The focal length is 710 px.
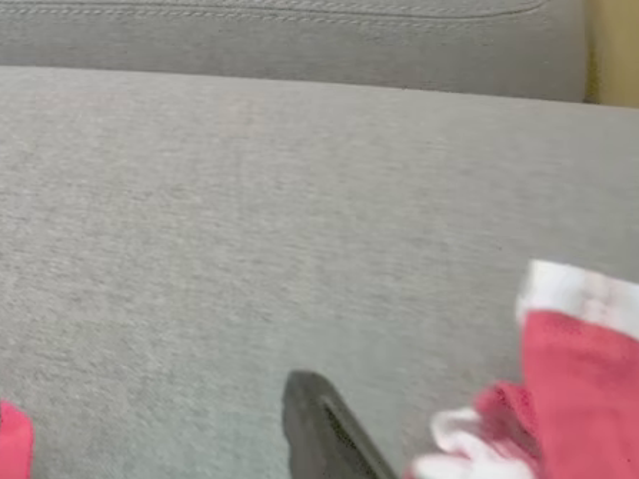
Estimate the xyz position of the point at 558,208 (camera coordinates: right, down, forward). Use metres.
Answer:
(0.071, -0.008, 0.248)

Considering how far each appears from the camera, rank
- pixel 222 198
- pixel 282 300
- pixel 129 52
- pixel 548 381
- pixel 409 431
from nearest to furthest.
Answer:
pixel 548 381
pixel 409 431
pixel 282 300
pixel 222 198
pixel 129 52

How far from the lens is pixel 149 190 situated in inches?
8.86

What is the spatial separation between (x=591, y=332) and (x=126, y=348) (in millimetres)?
104

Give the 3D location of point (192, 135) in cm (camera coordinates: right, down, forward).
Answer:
(-4.5, -3.8, 25.8)

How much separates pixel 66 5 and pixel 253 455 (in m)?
0.34

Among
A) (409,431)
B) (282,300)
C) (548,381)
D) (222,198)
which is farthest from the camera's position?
(222,198)

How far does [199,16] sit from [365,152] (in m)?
0.20

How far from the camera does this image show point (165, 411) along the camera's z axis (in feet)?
0.53

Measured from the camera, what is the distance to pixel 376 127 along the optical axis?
28.2 centimetres

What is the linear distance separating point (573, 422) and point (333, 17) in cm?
32.3

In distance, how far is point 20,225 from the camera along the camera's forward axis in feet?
0.67

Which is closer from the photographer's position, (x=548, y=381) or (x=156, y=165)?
(x=548, y=381)

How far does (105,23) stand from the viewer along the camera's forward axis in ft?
1.35

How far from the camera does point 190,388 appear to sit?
0.552ft

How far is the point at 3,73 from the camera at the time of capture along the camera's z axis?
0.959 feet

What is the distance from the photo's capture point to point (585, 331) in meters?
0.17

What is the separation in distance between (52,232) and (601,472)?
0.15 m

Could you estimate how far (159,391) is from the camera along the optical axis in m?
0.17

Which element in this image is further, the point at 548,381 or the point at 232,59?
the point at 232,59

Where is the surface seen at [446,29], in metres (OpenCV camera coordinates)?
(0.064, -0.112, 0.431)

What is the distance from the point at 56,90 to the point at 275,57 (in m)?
0.17

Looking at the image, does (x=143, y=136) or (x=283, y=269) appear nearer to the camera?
(x=283, y=269)
